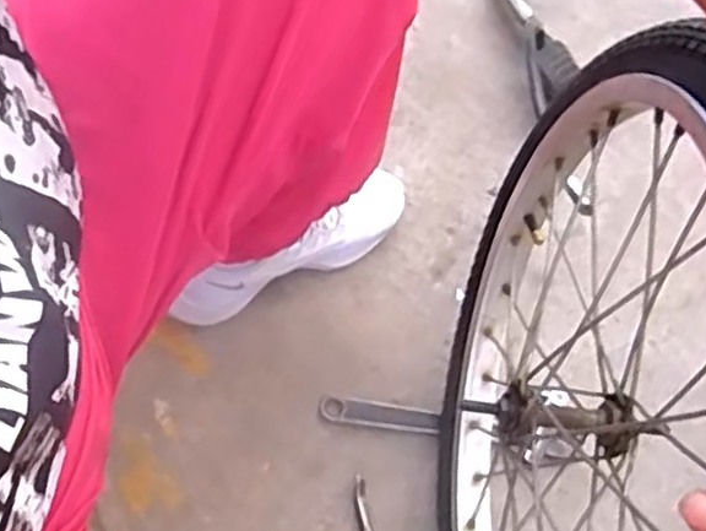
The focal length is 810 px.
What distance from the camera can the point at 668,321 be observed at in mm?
867

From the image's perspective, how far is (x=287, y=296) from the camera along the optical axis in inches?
31.85

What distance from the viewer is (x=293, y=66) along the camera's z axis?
43.3 centimetres

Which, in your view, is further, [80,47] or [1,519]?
[80,47]

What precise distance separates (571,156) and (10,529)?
48.0cm

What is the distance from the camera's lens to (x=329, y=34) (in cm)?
42.6

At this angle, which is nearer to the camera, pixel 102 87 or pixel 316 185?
pixel 102 87

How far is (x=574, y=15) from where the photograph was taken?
1.042 metres

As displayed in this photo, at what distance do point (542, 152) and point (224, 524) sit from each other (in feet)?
1.331

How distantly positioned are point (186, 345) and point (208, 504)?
15.6 centimetres

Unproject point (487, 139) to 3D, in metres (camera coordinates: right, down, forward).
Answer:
(0.149, -0.139, 0.947)

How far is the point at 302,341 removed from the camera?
2.576ft

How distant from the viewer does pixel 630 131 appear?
93.9cm

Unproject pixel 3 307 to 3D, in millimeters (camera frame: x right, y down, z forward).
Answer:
(-96, 11, 216)

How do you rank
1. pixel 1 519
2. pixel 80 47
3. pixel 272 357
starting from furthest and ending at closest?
1. pixel 272 357
2. pixel 80 47
3. pixel 1 519

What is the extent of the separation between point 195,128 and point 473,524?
42.5 cm

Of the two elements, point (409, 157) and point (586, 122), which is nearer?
point (586, 122)

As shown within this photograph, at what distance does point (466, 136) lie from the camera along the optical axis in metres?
0.938

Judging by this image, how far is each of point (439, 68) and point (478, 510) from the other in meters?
0.524

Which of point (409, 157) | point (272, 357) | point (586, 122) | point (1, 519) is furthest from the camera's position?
point (409, 157)

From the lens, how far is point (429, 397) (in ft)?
2.531

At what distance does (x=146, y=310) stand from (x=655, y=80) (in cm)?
31.6

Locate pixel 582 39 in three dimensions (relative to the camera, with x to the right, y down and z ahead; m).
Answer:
(0.280, -0.273, 1.053)
